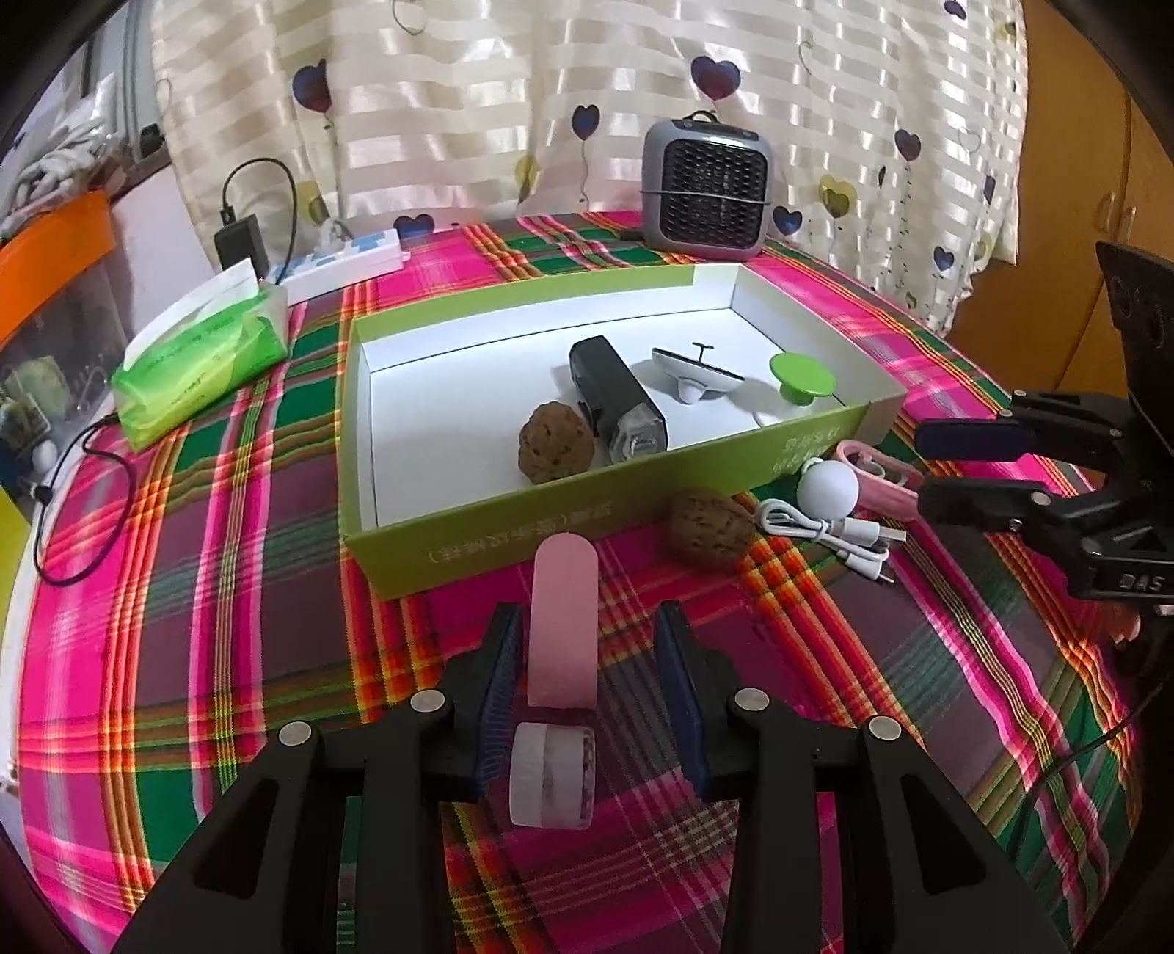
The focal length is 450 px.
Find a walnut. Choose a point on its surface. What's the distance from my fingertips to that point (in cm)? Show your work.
Where the fingertips would meet: pixel (586, 615), depth ≈ 13.1 cm
Walnut: pixel (555, 450), depth ≈ 15.4 cm
Forward = object depth - fingertip depth = 15.4 - 13.1 = 2.3 cm
Right of the fingertips ≈ -1.1 cm
Down from the fingertips ≈ -5.1 cm
Straight-line distance = √(forward² + right² + down²) = √(2.3² + (-1.1)² + (-5.1)²) = 5.7 cm
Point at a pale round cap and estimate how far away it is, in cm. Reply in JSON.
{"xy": [550, 775], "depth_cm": 8.5}
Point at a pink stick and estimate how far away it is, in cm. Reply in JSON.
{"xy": [562, 624], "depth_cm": 11.4}
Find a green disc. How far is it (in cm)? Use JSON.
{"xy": [800, 373], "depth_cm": 18.1}
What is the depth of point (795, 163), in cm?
44.0
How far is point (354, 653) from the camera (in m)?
0.125
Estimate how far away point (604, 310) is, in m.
0.252
